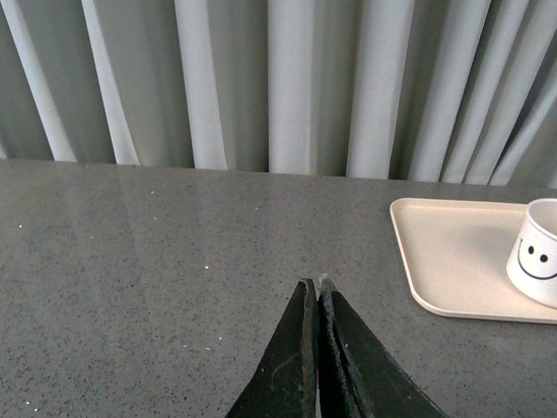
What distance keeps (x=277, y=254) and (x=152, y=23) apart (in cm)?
38.3

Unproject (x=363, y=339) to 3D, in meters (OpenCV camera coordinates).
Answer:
(0.016, 0.025, 0.076)

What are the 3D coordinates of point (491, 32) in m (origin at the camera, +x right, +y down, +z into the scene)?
(0.282, -0.233, 0.532)

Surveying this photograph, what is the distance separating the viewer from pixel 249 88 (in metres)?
0.63

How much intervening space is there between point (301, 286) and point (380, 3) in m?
0.53

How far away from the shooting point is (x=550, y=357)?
373mm

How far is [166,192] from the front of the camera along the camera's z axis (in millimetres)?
634

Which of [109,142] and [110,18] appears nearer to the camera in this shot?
[110,18]

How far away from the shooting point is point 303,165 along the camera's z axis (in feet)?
2.22

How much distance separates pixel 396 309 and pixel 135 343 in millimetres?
260

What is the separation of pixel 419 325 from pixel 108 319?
311mm

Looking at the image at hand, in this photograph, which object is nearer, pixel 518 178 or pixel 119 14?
pixel 119 14

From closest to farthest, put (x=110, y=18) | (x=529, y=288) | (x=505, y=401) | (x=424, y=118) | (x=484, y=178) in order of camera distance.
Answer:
(x=505, y=401) → (x=529, y=288) → (x=110, y=18) → (x=424, y=118) → (x=484, y=178)

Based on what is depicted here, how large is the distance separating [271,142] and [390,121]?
0.19m

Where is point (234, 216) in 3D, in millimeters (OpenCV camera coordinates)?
(-62, 11, 573)

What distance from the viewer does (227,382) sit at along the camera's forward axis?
0.34m

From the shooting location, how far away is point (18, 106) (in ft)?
2.26

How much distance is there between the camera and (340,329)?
0.08 m

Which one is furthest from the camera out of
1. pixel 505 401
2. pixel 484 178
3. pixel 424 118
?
pixel 484 178

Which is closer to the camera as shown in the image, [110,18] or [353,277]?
[353,277]

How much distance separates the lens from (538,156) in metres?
0.65

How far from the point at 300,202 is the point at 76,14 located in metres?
0.43

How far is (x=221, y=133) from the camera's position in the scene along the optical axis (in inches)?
25.20
